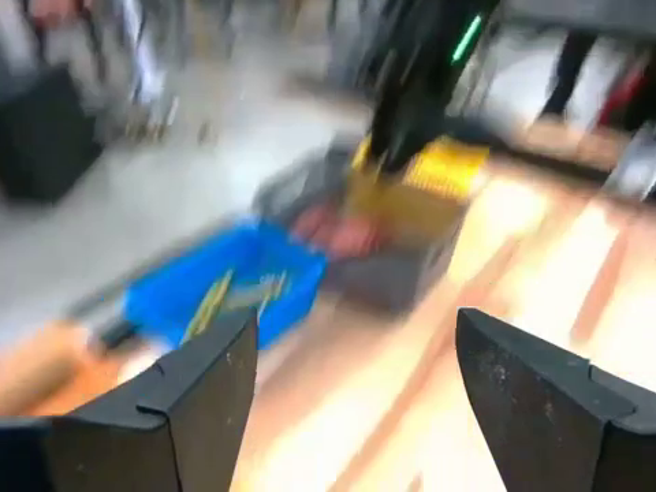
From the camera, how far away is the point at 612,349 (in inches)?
15.69

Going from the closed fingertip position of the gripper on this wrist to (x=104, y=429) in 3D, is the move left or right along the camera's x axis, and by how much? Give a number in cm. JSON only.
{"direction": "left", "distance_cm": 2.9}

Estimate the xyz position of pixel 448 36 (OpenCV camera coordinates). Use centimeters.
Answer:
(8.6, -14.9, 31.7)

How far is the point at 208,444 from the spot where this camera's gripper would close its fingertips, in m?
0.049

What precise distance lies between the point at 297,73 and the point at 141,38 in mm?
1249

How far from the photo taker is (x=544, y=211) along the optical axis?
57.1 cm

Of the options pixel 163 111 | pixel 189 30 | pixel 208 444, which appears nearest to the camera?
pixel 208 444

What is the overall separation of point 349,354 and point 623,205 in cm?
43.2

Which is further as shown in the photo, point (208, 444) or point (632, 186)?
point (632, 186)

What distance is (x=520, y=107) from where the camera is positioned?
114.76 inches

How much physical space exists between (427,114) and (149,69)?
350.6 centimetres

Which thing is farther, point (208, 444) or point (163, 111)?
point (163, 111)

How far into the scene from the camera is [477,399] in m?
0.094

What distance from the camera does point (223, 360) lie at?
2.99 inches

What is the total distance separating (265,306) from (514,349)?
36.5 centimetres

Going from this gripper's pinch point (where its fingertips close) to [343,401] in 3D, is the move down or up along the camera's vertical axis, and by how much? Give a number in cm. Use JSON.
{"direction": "down", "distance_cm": 10.7}

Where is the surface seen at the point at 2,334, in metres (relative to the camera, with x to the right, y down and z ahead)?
(-1.158, 0.313, 1.527)

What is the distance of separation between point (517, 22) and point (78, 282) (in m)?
1.724

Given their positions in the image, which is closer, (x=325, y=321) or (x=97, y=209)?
(x=325, y=321)

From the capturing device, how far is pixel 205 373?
0.226ft

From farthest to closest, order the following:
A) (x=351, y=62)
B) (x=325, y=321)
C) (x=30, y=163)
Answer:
(x=30, y=163) → (x=325, y=321) → (x=351, y=62)

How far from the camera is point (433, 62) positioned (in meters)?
0.327

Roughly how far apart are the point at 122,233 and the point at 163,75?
2.402 m

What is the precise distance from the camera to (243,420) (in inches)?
3.65

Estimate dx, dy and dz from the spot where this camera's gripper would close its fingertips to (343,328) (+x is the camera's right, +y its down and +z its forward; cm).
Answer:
(0.7, 5.9, 31.5)

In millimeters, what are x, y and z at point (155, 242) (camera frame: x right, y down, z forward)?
(-768, -15, 1943)

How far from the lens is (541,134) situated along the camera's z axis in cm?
74.0
